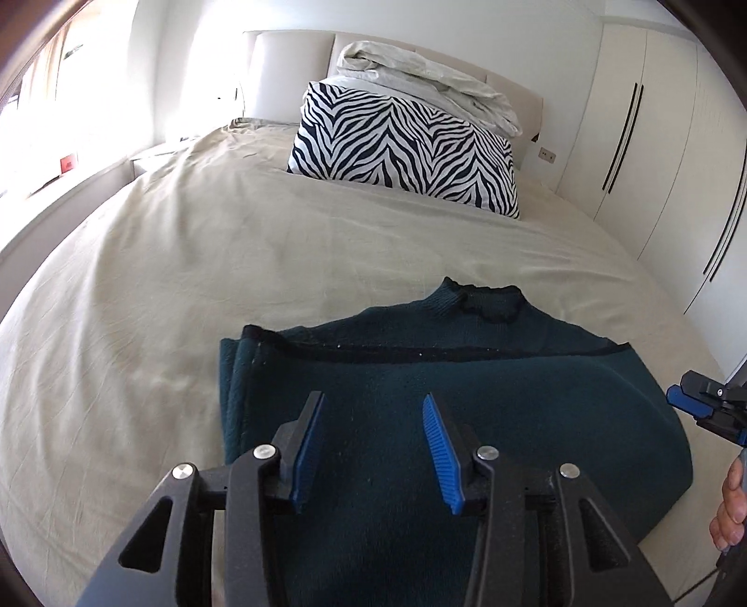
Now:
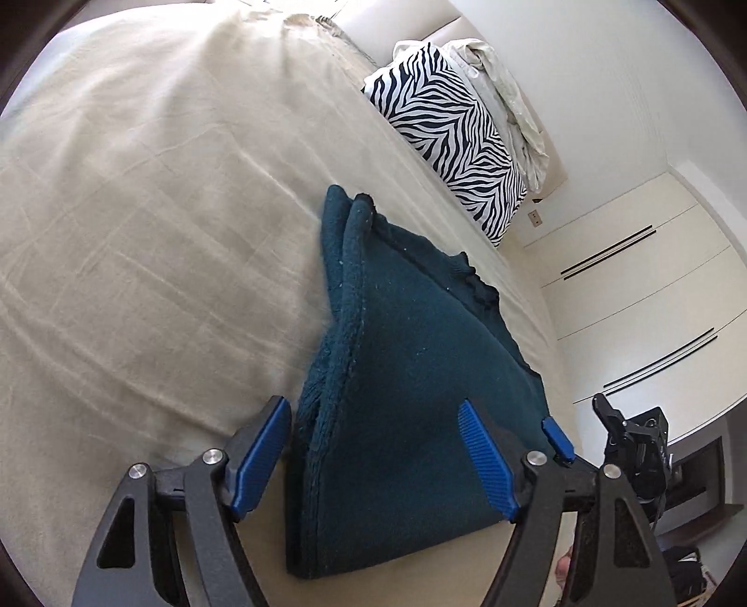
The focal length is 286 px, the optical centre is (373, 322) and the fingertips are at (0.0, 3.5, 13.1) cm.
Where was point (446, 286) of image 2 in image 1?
[419, 351]
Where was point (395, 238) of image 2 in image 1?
[323, 341]
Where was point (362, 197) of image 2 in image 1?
[245, 334]
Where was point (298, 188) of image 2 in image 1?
[194, 368]
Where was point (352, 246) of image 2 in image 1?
[233, 410]
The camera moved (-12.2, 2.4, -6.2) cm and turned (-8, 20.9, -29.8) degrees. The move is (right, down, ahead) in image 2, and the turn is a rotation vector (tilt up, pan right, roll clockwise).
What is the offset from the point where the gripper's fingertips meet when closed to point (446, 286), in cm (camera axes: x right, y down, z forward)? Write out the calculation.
In image 1: (419, 351)
Lens distortion: small
Without the rotation = (419, 351) rotated by (8, -20.9, 29.8) degrees = (308, 305)
Parallax in x = 308 − 446 = -138 px
Pixels from centre = 308 − 373 = -65 px
Depth = (focal length × move right − pixels from centre × move ahead) / parallax = (286 × (-12.2) − (-65) × (-6.2)) / (-138) = (-3489.2 − 403) / (-138) = -3892.2 / (-138) = 28.2 cm
Right of the camera ≈ 7.4 cm
Down from the camera ≈ -3.6 cm
Offset = (right, down, depth) − fingertips = (7.4, -3.6, 28.2) − (0.0, 3.5, 13.1) = (7.4, -7.1, 15.1) cm
Is that point where the fingertips would close? no
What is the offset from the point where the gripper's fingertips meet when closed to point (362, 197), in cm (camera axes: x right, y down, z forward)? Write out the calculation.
In image 1: (245, 334)
Lens distortion: small
Without the rotation = (245, 334) rotated by (8, -20.9, 29.8) degrees = (115, 175)
Parallax in x = 115 − 362 = -247 px
Pixels from centre = 115 − 373 = -258 px
Depth = (focal length × move right − pixels from centre × move ahead) / parallax = (286 × (-12.2) − (-258) × (-6.2)) / (-247) = (-3489.2 − 1599.6) / (-247) = -5088.8 / (-247) = 20.6 cm
Right of the camera ≈ -0.8 cm
Down from the camera ≈ -9.6 cm
Offset = (right, down, depth) − fingertips = (-0.8, -9.6, 20.6) − (0.0, 3.5, 13.1) = (-0.8, -13.1, 7.5) cm
Is that point where the fingertips would close? no
